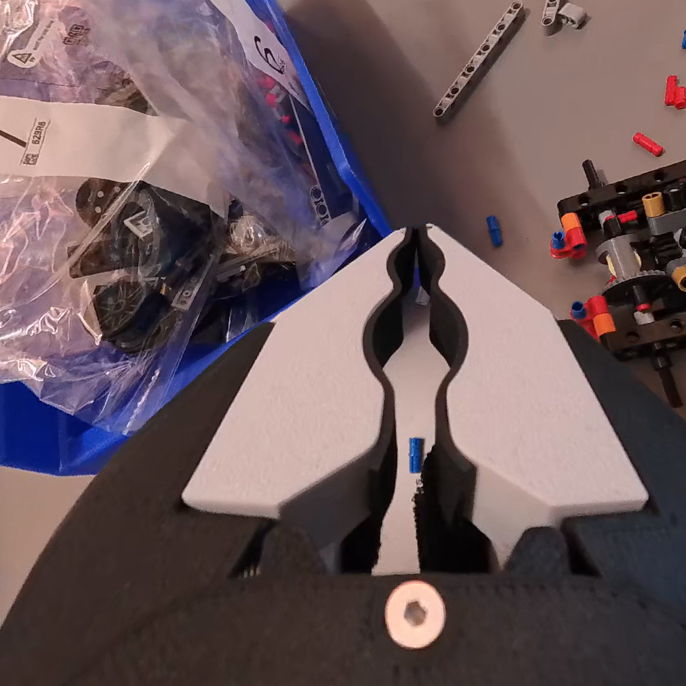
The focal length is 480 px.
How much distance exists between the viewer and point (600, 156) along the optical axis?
216 mm

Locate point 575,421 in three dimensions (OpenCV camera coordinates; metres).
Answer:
(0.037, 0.012, 0.072)

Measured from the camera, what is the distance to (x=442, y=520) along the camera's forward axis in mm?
219

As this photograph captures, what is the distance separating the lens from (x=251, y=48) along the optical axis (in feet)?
0.642

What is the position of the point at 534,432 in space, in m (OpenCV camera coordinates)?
(0.030, 0.013, 0.072)

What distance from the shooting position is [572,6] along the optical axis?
231 millimetres

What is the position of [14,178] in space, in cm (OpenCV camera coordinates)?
(-14.3, -7.6, 23.3)

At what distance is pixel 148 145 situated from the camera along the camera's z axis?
23.5cm

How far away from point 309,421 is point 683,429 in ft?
0.188

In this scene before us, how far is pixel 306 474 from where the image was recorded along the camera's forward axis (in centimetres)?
7.1

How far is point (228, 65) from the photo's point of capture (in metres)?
0.171

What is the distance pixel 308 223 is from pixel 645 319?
14.7 centimetres

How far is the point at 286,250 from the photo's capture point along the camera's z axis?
0.267m

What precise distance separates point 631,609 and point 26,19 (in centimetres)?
35.2

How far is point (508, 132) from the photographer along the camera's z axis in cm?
24.4
